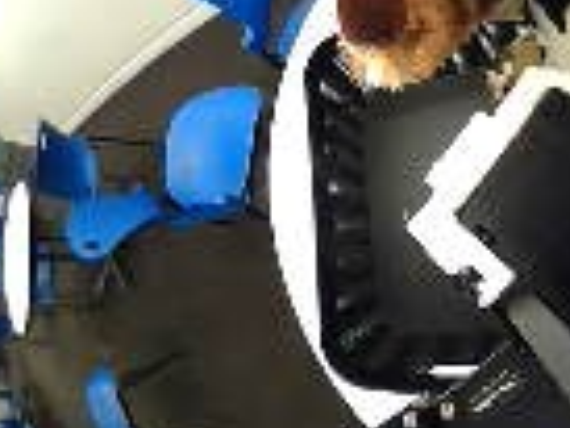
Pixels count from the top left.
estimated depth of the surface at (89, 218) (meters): 0.84
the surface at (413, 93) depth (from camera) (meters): 0.38
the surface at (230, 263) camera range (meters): 1.67
